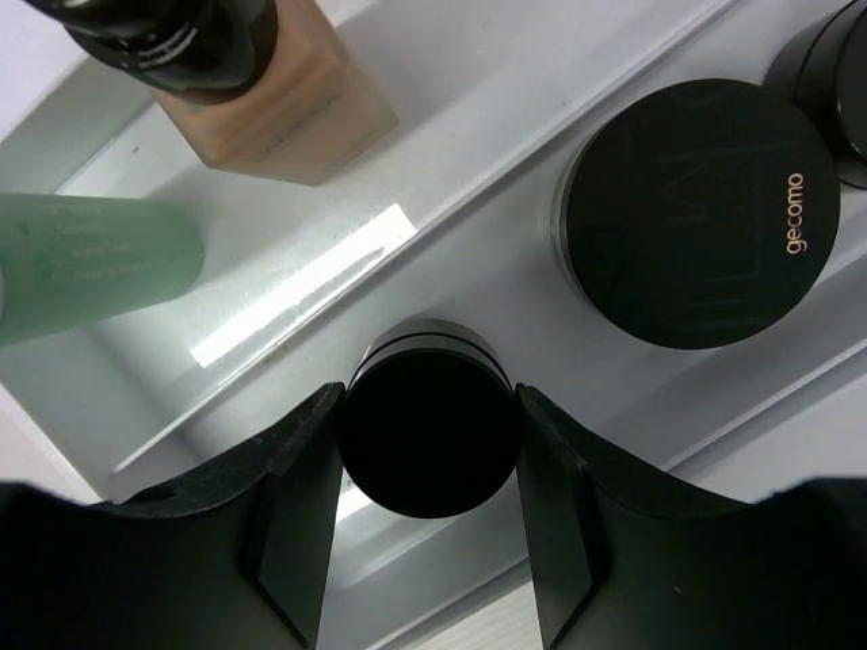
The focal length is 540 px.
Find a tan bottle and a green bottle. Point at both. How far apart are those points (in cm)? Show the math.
Tan bottle: at (258, 80), depth ~ 8.3 cm
Green bottle: at (83, 260), depth ~ 11.0 cm
Gap across the image ~ 5.1 cm
Depth gap = 11.0 - 8.3 = 2.7 cm
Total distance = sqrt(gap across the image**2 + depth gap**2) = sqrt(5.1**2 + 2.7**2) = 5.8 cm
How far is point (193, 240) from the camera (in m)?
0.155
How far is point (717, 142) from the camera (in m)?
0.117
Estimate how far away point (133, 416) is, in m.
0.161
